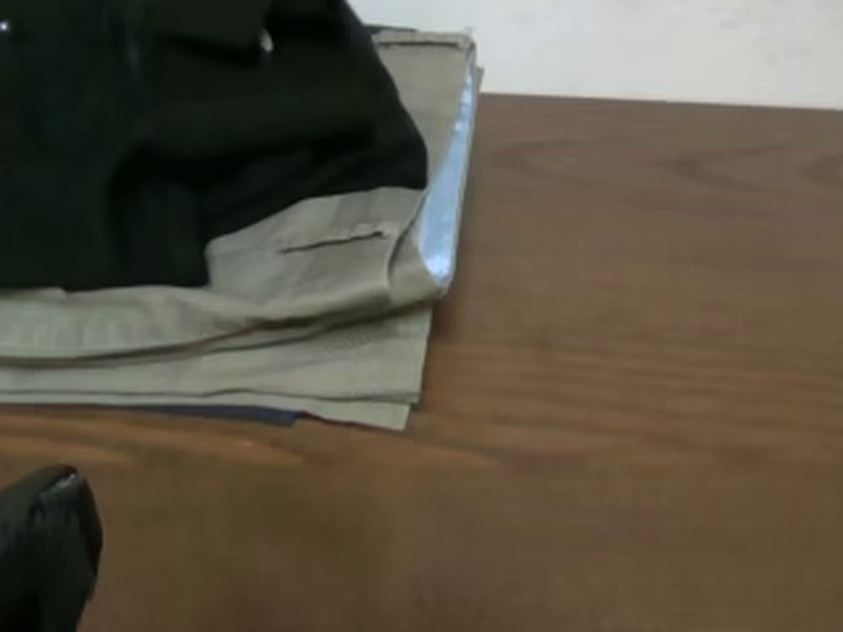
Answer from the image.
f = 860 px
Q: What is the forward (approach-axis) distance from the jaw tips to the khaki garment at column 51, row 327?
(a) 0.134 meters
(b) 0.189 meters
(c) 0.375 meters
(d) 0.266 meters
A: (b) 0.189 meters
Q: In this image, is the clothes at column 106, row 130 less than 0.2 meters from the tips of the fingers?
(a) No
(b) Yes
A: (a) No
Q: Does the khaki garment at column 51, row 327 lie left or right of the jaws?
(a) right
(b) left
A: (b) left
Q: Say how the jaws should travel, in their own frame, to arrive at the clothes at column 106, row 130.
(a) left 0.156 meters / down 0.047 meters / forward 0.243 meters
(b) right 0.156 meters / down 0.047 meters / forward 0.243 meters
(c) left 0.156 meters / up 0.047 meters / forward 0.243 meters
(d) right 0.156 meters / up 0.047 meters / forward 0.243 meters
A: (a) left 0.156 meters / down 0.047 meters / forward 0.243 meters
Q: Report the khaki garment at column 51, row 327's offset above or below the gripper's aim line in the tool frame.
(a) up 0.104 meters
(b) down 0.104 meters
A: (b) down 0.104 meters
